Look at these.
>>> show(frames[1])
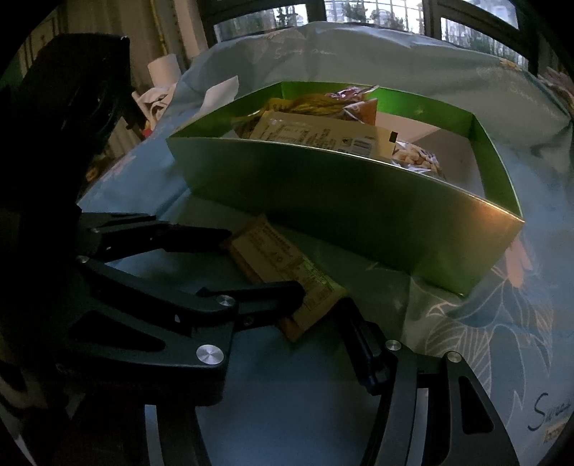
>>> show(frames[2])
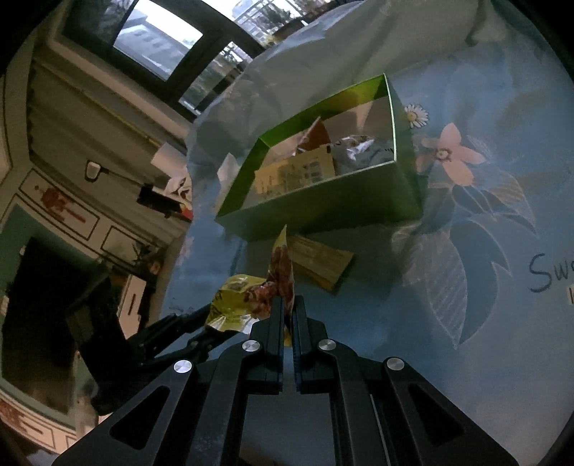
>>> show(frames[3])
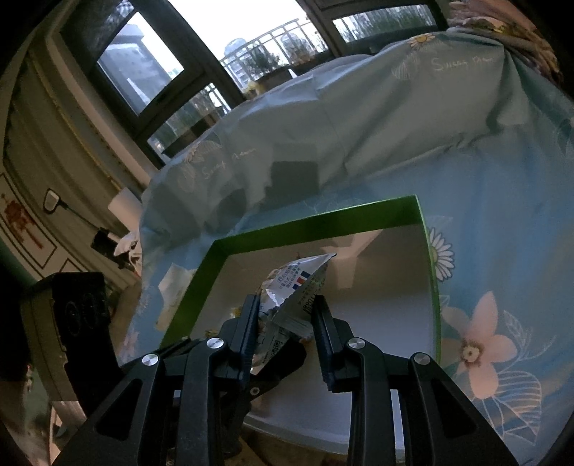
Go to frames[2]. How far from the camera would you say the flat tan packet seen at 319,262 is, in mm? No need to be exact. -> 219 millimeters
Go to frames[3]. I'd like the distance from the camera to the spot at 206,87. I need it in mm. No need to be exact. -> 856 millimeters
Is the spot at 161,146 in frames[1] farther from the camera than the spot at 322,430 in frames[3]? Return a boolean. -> true
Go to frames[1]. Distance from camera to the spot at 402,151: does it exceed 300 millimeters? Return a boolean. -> false
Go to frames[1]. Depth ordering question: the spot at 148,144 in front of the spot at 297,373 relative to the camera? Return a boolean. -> false
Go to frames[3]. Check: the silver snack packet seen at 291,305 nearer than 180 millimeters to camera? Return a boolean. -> true
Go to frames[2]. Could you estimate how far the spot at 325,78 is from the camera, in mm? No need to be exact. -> 412 millimeters
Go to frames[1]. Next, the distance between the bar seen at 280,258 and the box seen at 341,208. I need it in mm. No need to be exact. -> 46 millimeters
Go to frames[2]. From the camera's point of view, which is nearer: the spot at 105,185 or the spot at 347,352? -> the spot at 347,352
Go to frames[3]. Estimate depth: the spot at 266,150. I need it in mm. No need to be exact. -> 425 millimeters
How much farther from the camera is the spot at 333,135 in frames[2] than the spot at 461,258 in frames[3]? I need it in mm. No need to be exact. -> 153 millimeters
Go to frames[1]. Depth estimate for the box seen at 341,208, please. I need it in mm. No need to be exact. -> 116 millimeters
